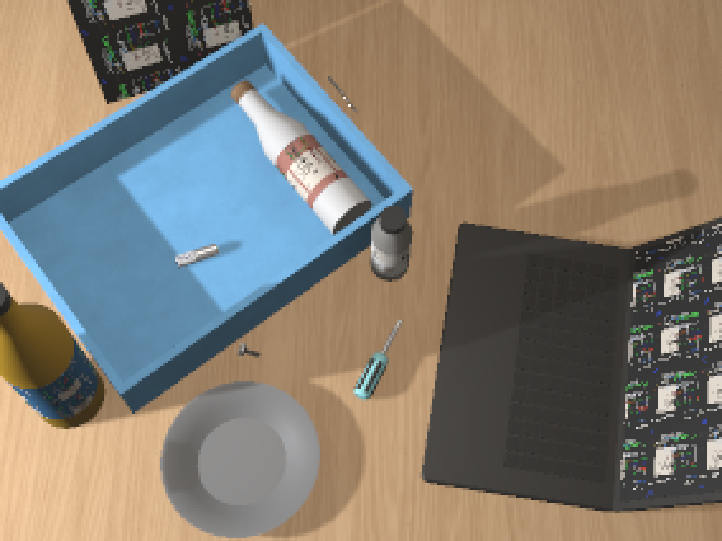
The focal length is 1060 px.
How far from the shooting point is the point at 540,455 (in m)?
1.190

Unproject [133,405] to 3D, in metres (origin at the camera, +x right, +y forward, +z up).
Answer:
(-0.249, 1.199, -0.147)

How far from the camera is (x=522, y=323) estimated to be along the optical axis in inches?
49.28

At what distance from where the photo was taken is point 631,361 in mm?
1220

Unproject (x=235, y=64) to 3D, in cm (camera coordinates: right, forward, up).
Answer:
(-16.0, 135.7, 26.3)

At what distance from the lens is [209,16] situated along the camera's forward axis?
129.4 centimetres

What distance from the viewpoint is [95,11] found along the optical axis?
121.5 cm

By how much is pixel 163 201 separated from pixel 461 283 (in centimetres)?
37.8

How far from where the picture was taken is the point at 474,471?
46.59 inches

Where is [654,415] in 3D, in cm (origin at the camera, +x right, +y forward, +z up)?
(32.3, 116.2, -15.9)

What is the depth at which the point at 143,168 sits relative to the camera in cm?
134.0

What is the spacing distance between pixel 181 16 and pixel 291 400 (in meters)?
0.474

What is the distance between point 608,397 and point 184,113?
2.086 ft

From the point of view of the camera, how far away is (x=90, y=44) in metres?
1.263

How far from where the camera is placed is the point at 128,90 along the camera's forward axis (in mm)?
1369
